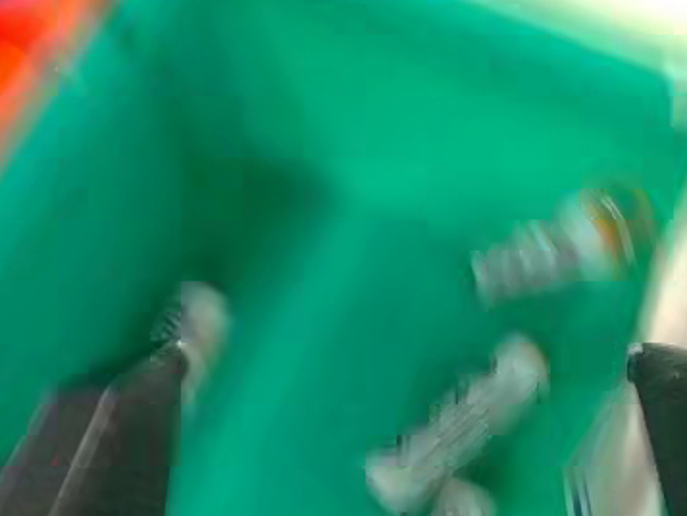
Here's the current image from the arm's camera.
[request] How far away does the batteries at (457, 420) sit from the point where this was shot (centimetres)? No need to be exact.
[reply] I'd estimate 20 centimetres.
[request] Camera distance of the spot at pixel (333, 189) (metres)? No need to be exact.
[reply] Depth: 0.23 metres.
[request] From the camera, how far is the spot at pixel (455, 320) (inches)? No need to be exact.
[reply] 9 inches, roughly.
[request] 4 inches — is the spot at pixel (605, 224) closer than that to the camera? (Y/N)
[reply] N.
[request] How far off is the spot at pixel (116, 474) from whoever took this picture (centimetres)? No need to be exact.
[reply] It's roughly 7 centimetres from the lens.
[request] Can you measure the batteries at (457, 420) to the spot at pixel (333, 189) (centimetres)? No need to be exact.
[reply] That's roughly 8 centimetres.
